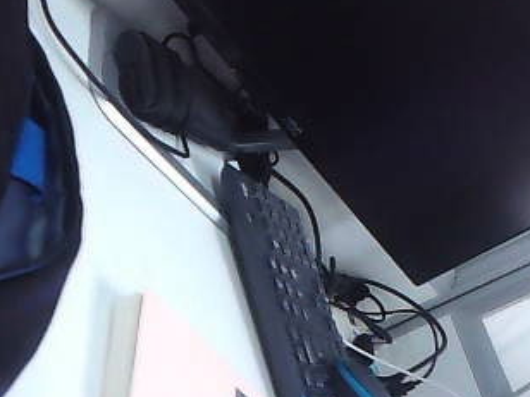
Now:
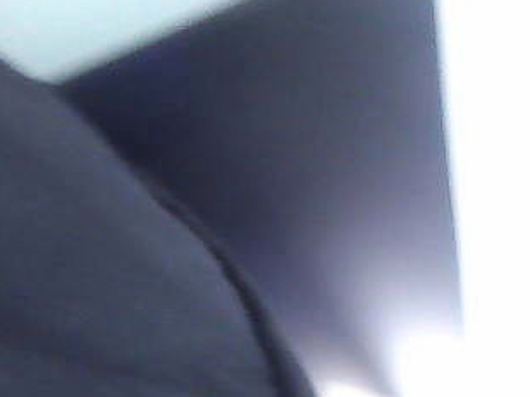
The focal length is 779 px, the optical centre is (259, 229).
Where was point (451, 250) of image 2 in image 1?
out of view
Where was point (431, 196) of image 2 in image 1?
out of view
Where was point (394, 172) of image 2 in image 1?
out of view
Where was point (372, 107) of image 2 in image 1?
out of view
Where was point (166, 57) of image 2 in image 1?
out of view
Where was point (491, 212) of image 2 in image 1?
out of view
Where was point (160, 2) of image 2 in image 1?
out of view
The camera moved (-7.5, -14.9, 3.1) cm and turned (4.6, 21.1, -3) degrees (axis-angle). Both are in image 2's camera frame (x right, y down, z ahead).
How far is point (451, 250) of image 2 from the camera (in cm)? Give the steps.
Match in image 1: out of view, so can't triangulate
Depth by eye ≈ 65.3 cm
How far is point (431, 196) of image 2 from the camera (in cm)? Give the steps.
Match in image 1: out of view, so can't triangulate
Depth by eye ≈ 60.0 cm
